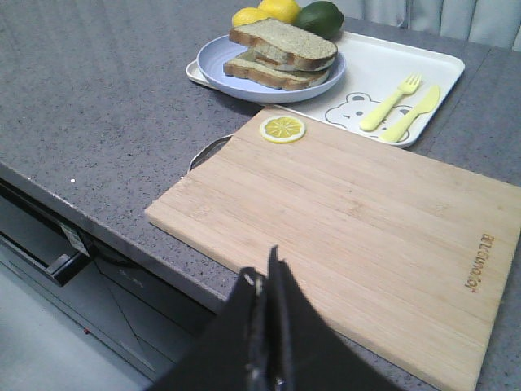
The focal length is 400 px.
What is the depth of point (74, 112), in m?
0.594
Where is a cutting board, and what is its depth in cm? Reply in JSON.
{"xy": [342, 211], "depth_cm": 40.8}
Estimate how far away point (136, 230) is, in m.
0.423
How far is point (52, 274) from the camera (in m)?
0.658
